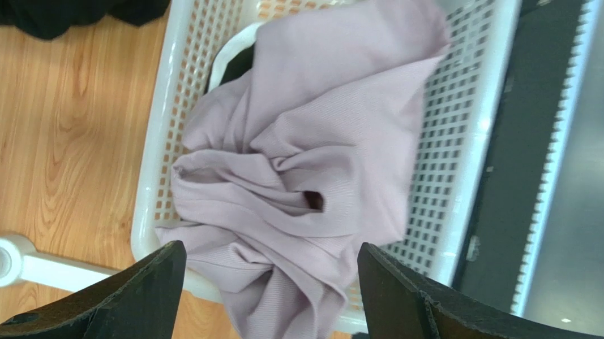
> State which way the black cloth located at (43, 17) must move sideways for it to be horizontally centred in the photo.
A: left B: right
B
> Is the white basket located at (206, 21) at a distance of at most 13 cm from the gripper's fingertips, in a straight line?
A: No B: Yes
A
